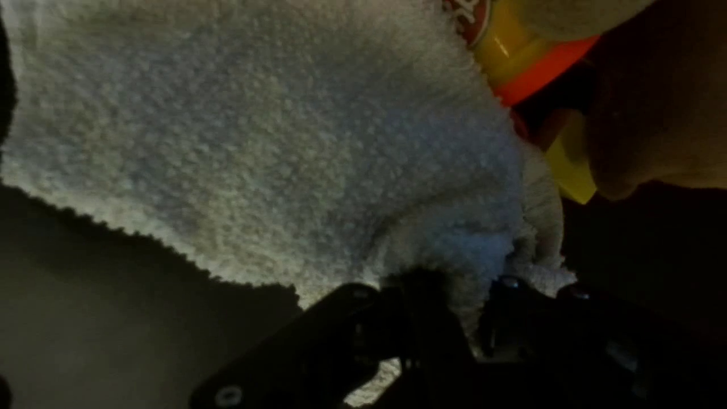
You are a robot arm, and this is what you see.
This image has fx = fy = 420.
Is the camera closer to the surface at (445, 63) than to the surface at (174, 279)?
a) Yes b) No
a
Estimate depth: the yellow tub seen at (502, 45).
a) 2.8 inches b) 1.5 inches c) 10.0 inches d) 5.3 inches
d
Between the white terry cloth seen at (272, 142) and the surface at (226, 357), which is further from where the shot was taken?
a) the white terry cloth seen at (272, 142) b) the surface at (226, 357)
b
What is the depth value of the surface at (230, 142)?
a) 4.8 inches b) 3.0 inches
a
If I'm looking through this camera, how far away is the surface at (67, 79)?
a) 4.3 inches b) 7.3 inches
a
